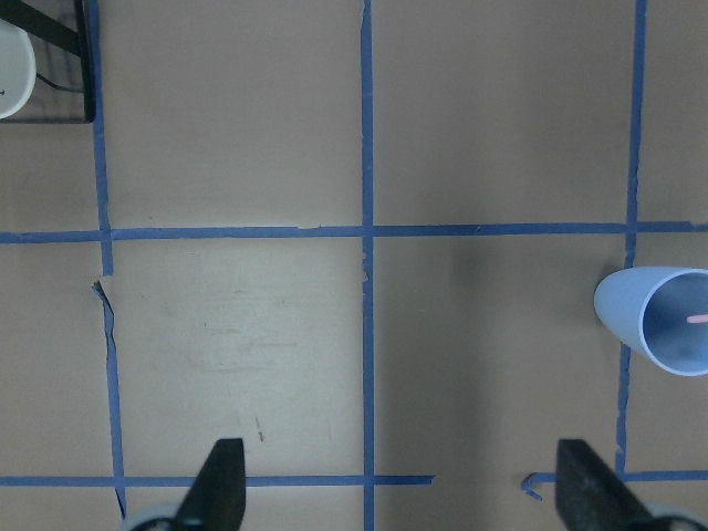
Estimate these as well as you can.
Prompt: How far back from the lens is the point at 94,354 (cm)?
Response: The point at 94,354 sits about 48.3 centimeters away.

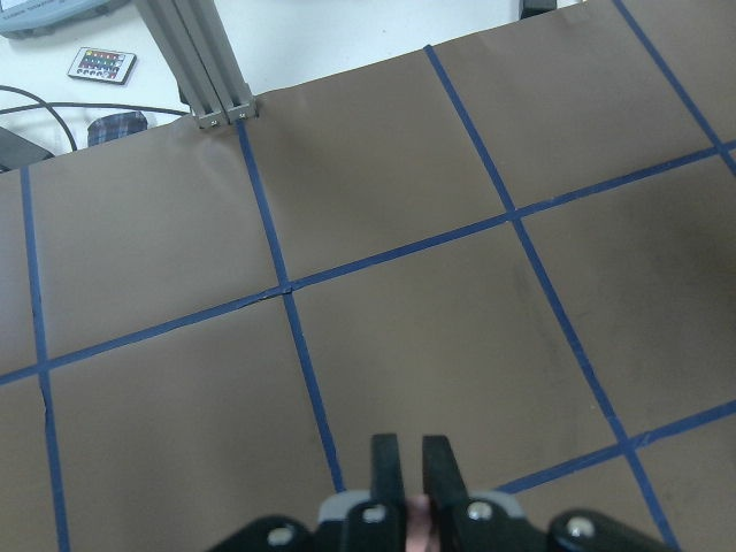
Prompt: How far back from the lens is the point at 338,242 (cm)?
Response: The point at 338,242 sits about 54.1 centimeters away.

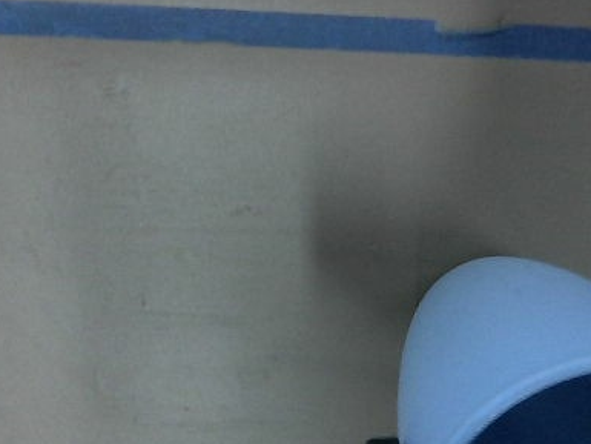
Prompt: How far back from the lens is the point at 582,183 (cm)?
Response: The point at 582,183 sits about 23.0 centimeters away.

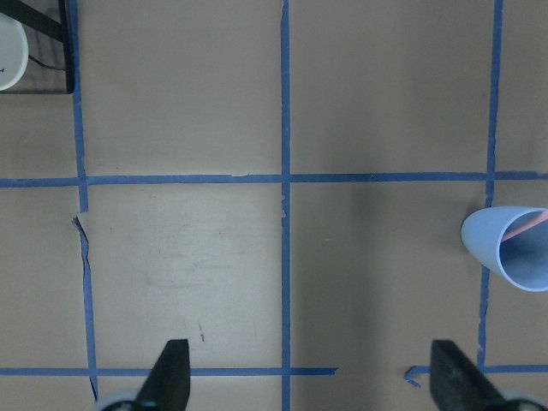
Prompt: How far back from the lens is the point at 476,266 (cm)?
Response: The point at 476,266 sits about 47.8 centimeters away.

